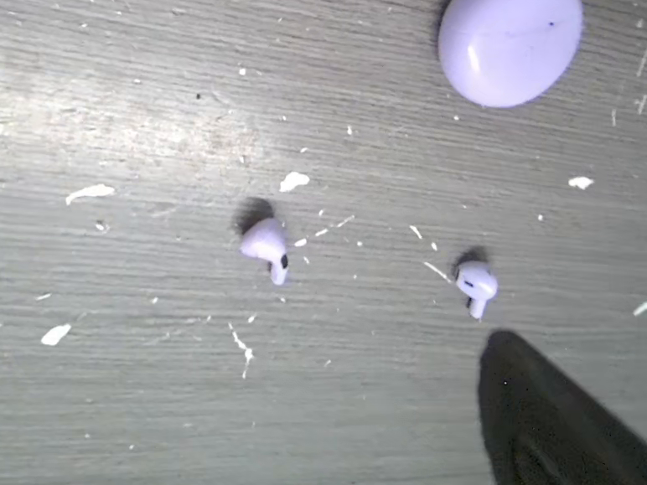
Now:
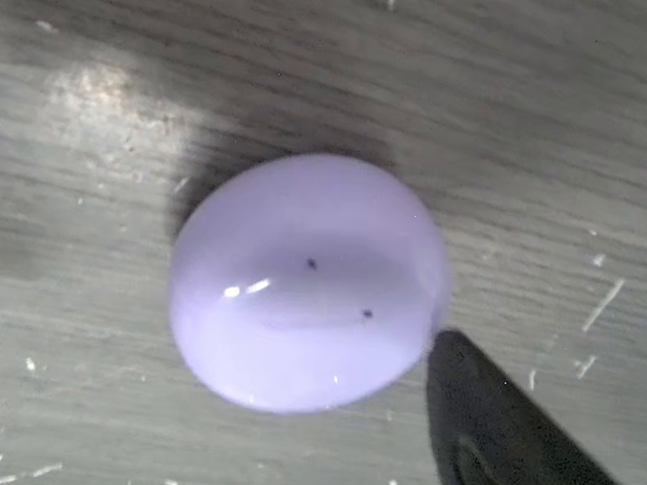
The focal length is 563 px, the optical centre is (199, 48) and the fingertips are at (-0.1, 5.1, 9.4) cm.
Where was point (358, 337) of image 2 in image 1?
[546, 42]
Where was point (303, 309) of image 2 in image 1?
[522, 24]
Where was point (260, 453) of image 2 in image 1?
[465, 195]
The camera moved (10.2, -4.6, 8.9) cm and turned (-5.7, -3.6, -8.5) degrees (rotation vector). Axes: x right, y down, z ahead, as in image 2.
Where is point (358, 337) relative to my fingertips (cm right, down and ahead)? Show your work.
Match in image 1: (546, 42)
Lens distortion: small
Without the rotation = (546, 42) rotated by (5.7, 3.6, 8.5) degrees = (598, 41)
Disparity in y = 41 - 337 = -296 px
Pixels from centre = 41 - 48 = -7 px
Depth = (focal length × move down - pixels from centre × move ahead) / disparity = (563 × (-4.6) - (-7) × 8.9) / (-296) = (-2589.8 - (-62.3)) / (-296) = -2527.5 / (-296) = 8.5 cm
Right of the camera ≈ 2.4 cm
Down from the camera ≈ 4.1 cm
From the fingertips = (right, down, depth) - fingertips = (2.4, 4.1, 8.5) - (-0.1, 5.1, 9.4) = (2.5, -1.0, -0.9) cm
If I closed now, would that point be between the fingertips? maybe
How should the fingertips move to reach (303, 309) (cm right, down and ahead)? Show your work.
Match in image 1: (522, 24)
Lens distortion: small, but non-square pixels can throw off triangulation
Depth ≈ 8.8 cm
Right of the camera ≈ 1.6 cm
Down from the camera ≈ 3.8 cm
From the fingertips = (right, down, depth) - fingertips = (1.6, 3.8, 8.8) - (-0.1, 5.1, 9.4) = (1.7, -1.3, -0.6) cm
If I closed now, would that point be between the fingertips? maybe
